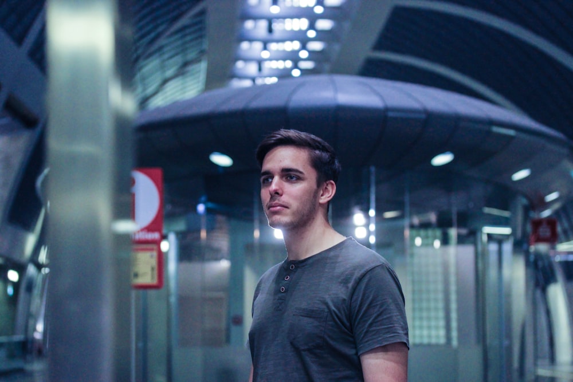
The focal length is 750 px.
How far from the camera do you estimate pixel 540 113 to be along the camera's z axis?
1293 inches

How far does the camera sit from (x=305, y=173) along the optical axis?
90.0 inches

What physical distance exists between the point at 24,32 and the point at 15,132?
16.4ft

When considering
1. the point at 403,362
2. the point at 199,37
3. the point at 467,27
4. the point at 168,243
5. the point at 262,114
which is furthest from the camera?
the point at 199,37

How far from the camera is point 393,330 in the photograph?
2.03m

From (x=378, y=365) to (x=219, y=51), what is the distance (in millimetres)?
35119

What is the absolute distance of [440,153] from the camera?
10.9m

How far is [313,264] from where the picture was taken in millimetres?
2277

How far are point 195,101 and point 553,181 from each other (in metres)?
6.38

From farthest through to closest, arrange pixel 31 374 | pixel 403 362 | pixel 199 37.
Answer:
1. pixel 199 37
2. pixel 31 374
3. pixel 403 362

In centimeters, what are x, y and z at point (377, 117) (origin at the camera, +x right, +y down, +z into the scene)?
(122, -98, 999)

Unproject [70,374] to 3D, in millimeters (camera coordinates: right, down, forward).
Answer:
(-362, 309, 1258)

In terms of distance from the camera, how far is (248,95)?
10602 mm

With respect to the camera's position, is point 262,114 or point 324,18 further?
point 324,18

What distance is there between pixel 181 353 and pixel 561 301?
27563 mm

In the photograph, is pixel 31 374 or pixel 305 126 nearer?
pixel 305 126

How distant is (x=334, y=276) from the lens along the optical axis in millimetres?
2188

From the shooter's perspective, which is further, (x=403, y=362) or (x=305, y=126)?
(x=305, y=126)

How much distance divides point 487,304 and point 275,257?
3.43 m

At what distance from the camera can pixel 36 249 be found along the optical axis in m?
32.3

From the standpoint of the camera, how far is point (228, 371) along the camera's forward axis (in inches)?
436

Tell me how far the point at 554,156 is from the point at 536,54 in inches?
717

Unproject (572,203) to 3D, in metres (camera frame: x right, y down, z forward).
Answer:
(13.23, 0.56, 34.62)
